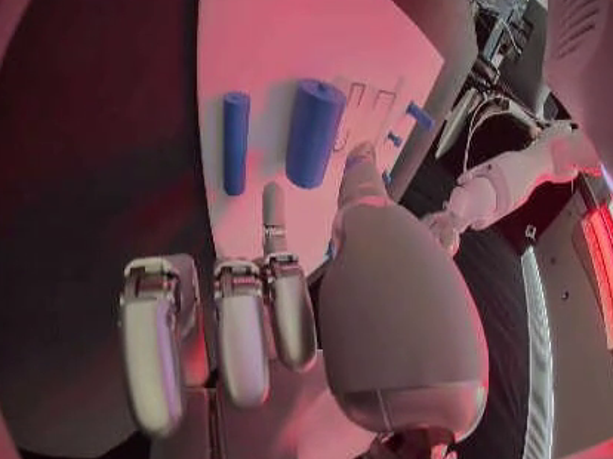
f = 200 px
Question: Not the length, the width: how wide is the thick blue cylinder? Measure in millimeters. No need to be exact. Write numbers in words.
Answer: thirty-two millimetres

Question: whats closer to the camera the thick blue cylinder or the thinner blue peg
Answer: the thinner blue peg

